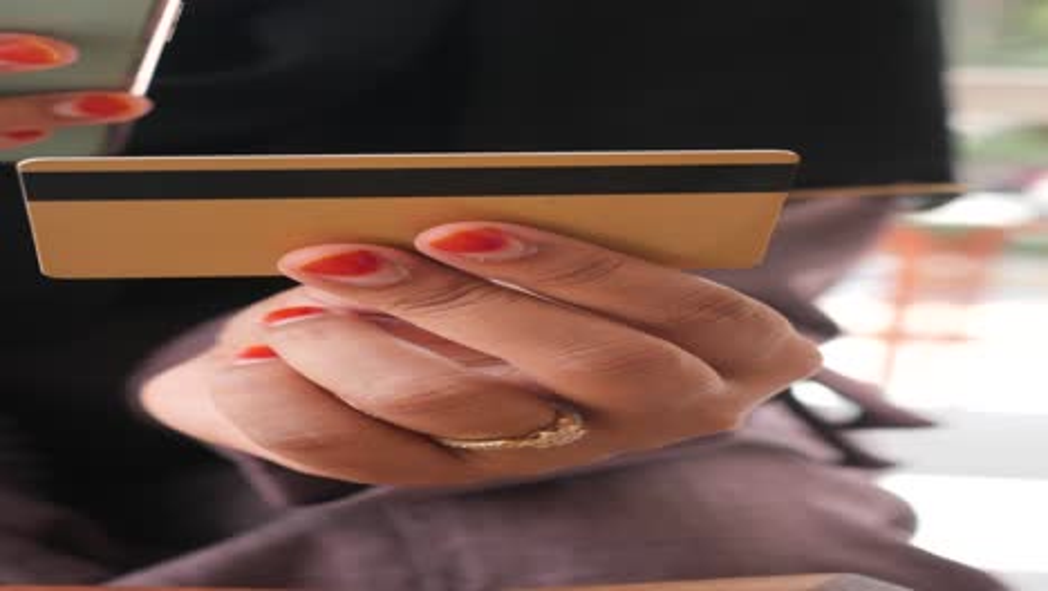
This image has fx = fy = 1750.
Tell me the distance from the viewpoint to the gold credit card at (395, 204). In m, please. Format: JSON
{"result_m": 0.187}
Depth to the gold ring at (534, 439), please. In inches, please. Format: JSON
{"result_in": 8.4}
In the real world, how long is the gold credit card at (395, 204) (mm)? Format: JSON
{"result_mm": 81}
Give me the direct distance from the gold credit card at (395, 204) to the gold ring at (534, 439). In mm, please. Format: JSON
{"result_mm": 41}
